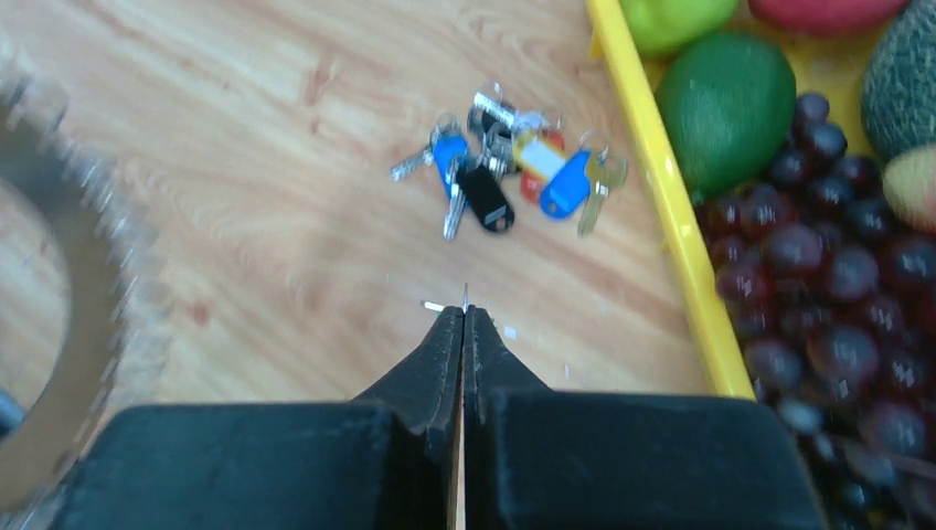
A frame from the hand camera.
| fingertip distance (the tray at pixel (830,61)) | 284 millimeters. |
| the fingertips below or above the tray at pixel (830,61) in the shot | Below. |
